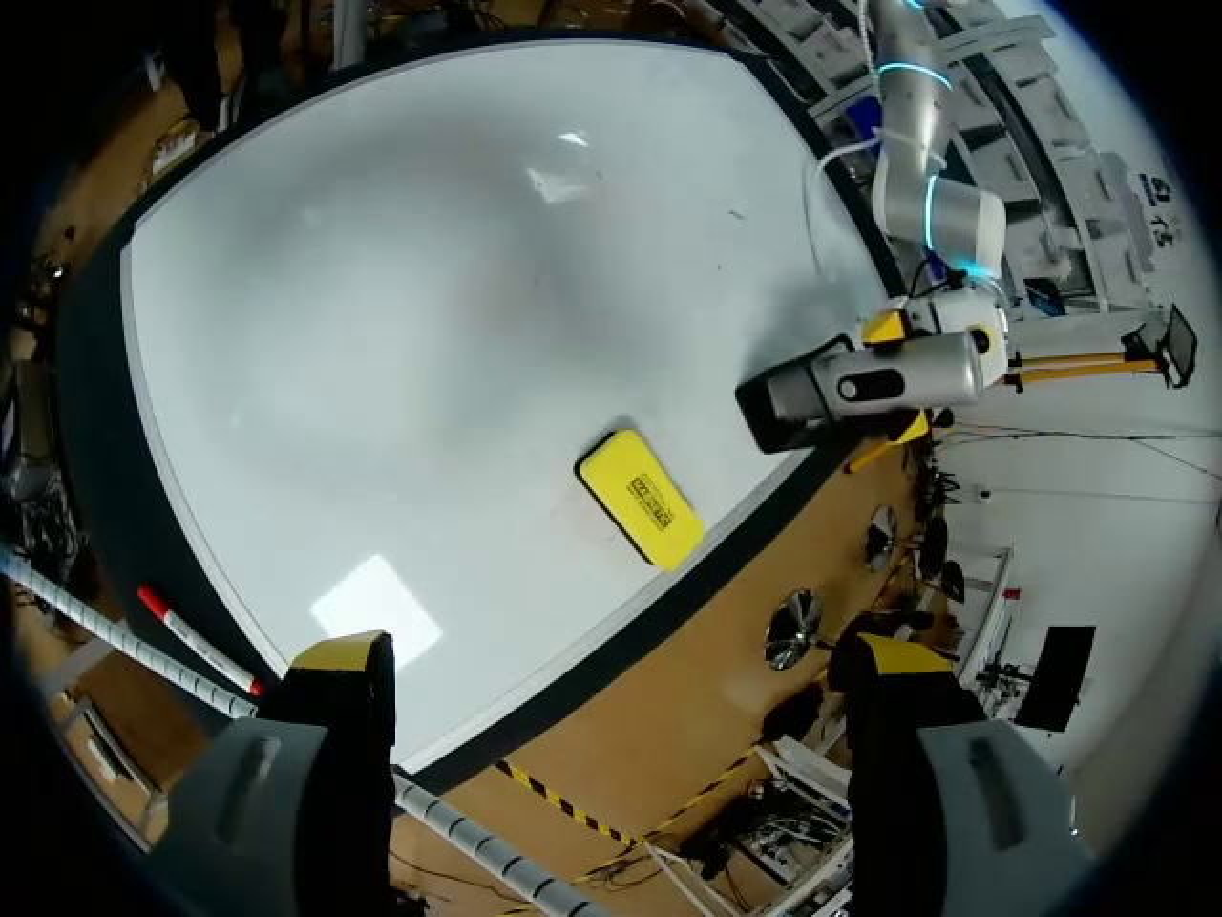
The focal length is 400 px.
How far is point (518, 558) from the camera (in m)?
0.279
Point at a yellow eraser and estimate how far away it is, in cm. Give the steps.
Location: (621, 472)
Opposite edges: (615, 523), (670, 479)
Span in pixels = sqrt((670 - 615)^2 + (523 - 479)^2) = 70 px
True span: about 5.3 cm
Distance from the camera = focal length * true span / span in pixels = 400 * 5.3 / 70 = 30.3 cm
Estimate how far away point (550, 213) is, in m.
0.281
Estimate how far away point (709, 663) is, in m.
1.352
